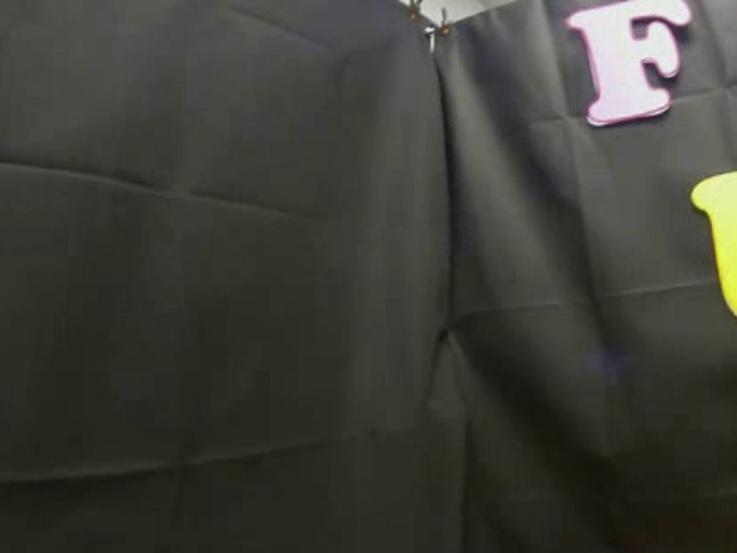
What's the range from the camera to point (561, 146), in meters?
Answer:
approximately 1.000 m
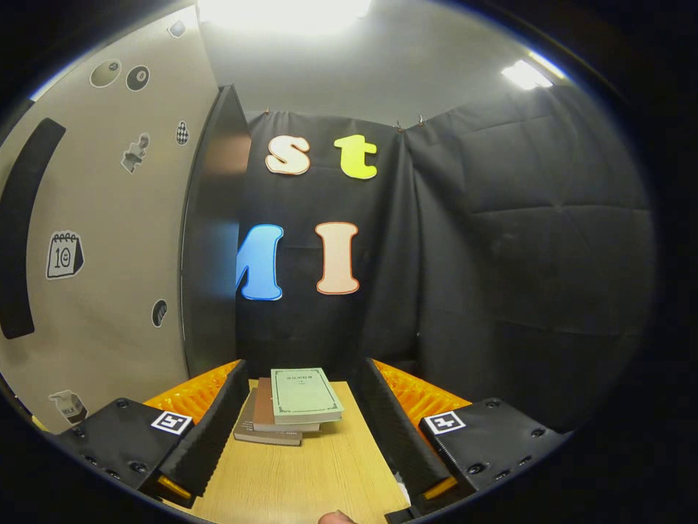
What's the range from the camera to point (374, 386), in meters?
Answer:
approximately 0.117 m
